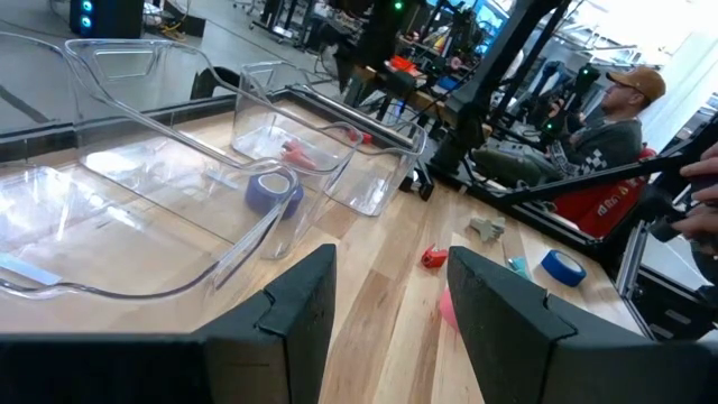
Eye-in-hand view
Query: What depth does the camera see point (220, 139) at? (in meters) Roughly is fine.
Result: 0.51 m
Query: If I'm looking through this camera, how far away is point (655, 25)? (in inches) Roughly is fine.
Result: 136 in
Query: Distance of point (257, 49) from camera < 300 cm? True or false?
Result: false
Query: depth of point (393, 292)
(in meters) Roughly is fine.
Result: 0.38 m
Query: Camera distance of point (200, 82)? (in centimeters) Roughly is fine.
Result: 61 cm
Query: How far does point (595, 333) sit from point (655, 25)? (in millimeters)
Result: 4717 mm
